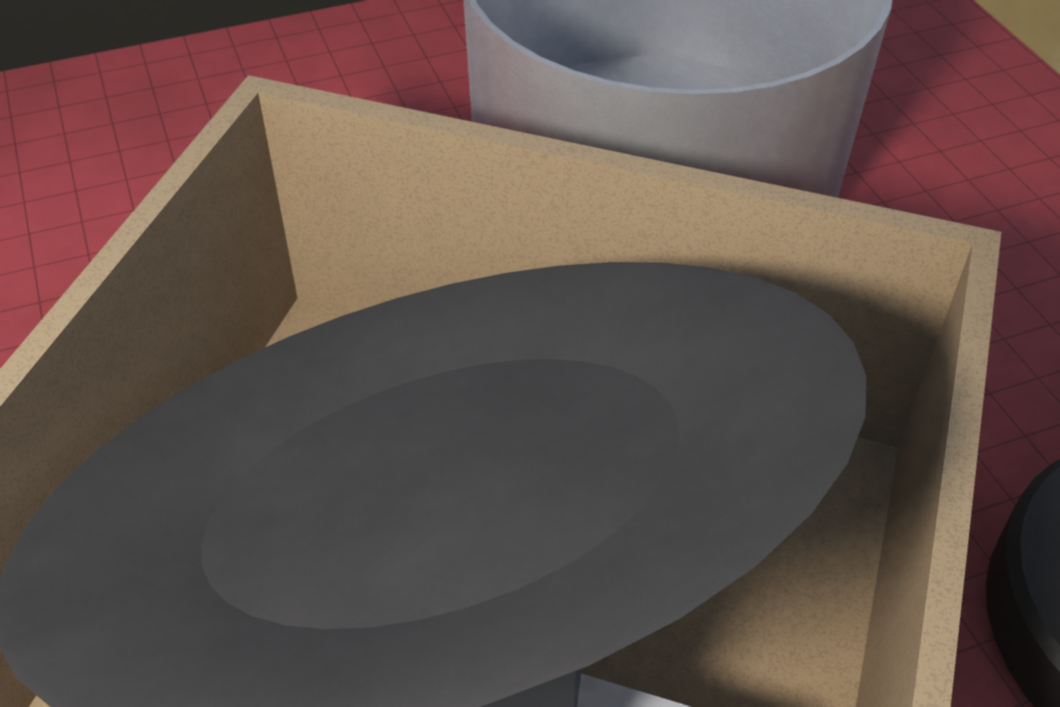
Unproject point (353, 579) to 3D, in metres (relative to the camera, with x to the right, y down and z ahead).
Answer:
(-0.046, 0.059, 0.319)

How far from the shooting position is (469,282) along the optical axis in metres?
0.47

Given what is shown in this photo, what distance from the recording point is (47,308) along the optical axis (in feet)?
1.90

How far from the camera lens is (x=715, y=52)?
70.3 cm

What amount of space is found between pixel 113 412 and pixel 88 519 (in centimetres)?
8.5

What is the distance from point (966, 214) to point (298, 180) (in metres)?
0.34

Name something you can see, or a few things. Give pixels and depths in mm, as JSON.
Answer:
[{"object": "plate", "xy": [438, 495], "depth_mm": 348}]

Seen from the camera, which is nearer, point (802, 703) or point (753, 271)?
point (802, 703)

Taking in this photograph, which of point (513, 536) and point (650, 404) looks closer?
point (513, 536)

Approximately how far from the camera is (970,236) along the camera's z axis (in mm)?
436

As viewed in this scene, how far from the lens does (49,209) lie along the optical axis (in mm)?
627

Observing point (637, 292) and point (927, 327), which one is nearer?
point (637, 292)

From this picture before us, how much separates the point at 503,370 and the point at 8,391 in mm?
158

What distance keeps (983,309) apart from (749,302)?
0.279 feet

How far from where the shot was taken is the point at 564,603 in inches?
10.85

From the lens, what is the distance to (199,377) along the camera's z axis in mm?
504

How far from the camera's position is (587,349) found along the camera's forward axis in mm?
410

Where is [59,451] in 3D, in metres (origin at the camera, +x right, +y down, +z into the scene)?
(-0.161, 0.034, 0.418)
